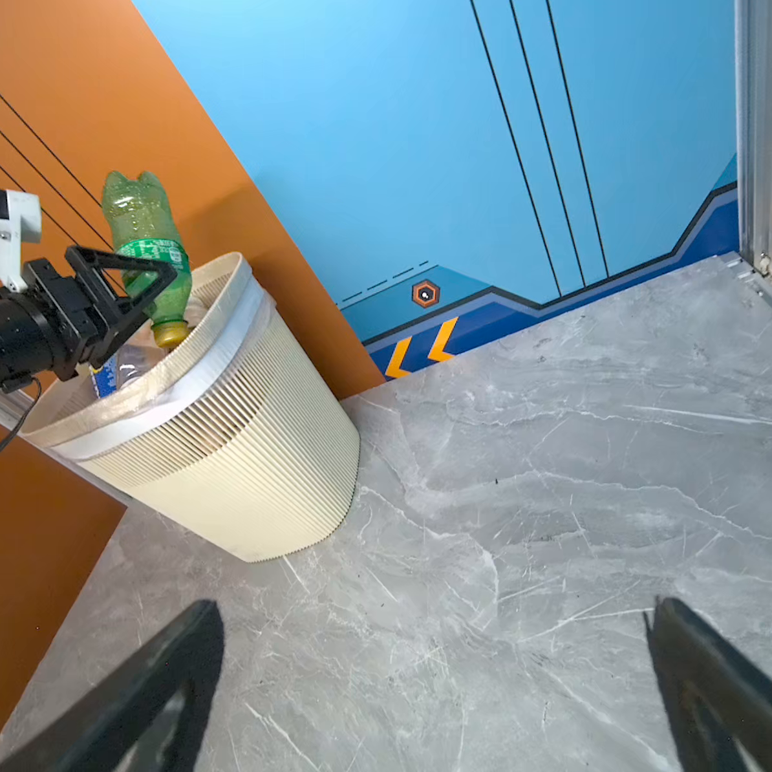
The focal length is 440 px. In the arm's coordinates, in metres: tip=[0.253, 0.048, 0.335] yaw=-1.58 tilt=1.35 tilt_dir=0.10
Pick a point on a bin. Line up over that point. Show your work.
Bin: pixel (231, 452)
Going straight down, the gripper lands: below the picture
Offset right in the picture ≈ -0.294 m
Offset up in the picture ≈ 0.254 m
Picture right, in the arm's axes = (cos(yaw), sin(yaw)) = (cos(-1.58), sin(-1.58)) = (-0.009, -1.000)
Picture up, in the arm's axes = (-sin(yaw), cos(yaw)) = (1.000, -0.009)
Move = offset right × picture right + offset up × picture up = -0.294 × (-0.009, -1.000) + 0.254 × (1.000, -0.009) = (0.257, 0.292) m
New position = tip + move = (0.253, 0.048) + (0.257, 0.292) = (0.510, 0.340) m
Distance to move = √(0.257² + 0.292²) = 0.389 m
Lined up before moving (within 0.02 m)? 0.389 ≥ 0.02, so no
